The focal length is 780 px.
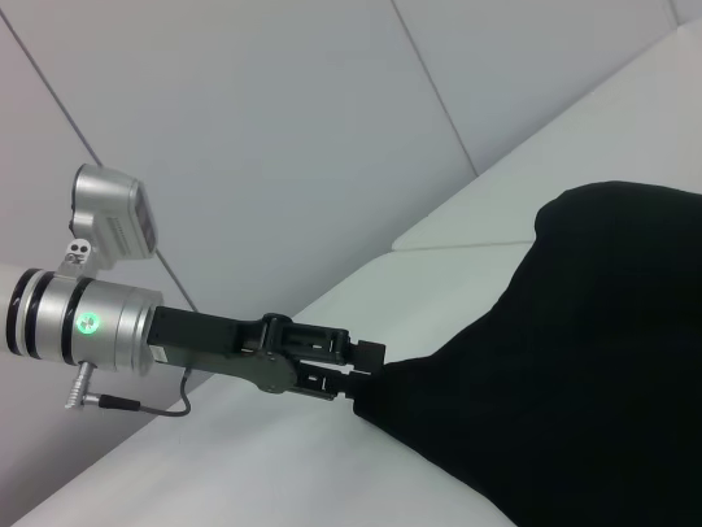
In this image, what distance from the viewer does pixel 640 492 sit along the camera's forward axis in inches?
13.36

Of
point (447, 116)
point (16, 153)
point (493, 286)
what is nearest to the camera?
point (493, 286)

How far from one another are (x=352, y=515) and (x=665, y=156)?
1.480ft

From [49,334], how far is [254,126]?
0.452m

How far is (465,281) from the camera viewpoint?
68.4 cm

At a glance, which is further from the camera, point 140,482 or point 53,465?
point 53,465

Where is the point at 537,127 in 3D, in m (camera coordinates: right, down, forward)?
(0.245, -0.178, 1.040)

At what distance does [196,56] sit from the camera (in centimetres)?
83.8

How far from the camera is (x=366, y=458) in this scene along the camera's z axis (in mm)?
490

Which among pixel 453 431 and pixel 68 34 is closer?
pixel 453 431

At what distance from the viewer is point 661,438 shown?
36.4 centimetres

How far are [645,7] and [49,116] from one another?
795mm

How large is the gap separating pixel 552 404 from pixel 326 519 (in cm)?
14.5

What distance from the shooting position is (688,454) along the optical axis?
34.5cm

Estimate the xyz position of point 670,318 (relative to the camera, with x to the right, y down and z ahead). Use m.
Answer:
(0.182, 0.032, 0.452)

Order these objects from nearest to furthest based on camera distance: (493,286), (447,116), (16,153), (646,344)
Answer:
(646,344) < (493,286) < (16,153) < (447,116)

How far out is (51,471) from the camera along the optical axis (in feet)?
2.607

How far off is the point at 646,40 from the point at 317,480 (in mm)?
867

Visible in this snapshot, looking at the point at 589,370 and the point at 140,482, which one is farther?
the point at 140,482

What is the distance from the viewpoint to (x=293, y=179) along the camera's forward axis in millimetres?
894

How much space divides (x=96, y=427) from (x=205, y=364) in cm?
37.0

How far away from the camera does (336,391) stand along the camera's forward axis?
1.788 feet

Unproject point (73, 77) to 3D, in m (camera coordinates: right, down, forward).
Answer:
(-0.275, -0.184, 0.789)
